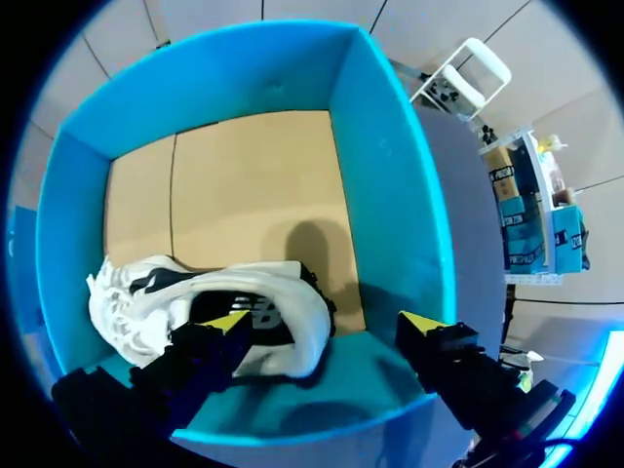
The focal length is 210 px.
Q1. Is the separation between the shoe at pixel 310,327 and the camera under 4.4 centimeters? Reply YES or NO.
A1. NO

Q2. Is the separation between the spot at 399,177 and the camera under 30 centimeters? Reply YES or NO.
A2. YES

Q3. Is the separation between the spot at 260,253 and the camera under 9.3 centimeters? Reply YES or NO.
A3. NO

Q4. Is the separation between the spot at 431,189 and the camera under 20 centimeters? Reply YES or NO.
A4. YES

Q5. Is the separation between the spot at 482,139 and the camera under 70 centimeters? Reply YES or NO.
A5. NO

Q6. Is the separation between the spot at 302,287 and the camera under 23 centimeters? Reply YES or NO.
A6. YES

